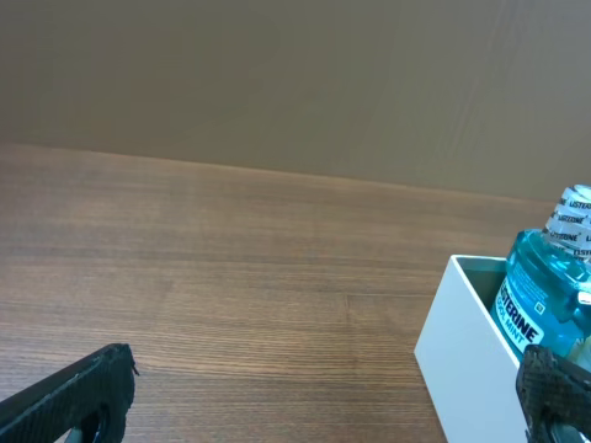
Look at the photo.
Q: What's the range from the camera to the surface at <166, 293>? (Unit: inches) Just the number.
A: 14.3
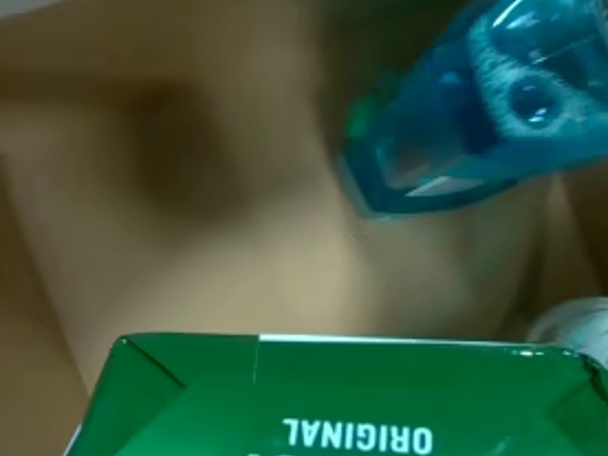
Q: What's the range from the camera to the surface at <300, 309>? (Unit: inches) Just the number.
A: 9.6
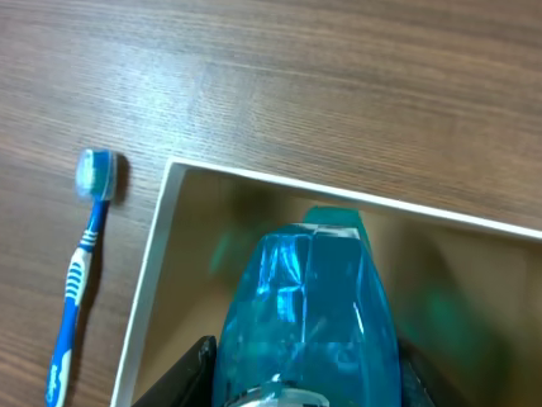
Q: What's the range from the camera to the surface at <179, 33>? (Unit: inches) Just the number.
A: 11.5
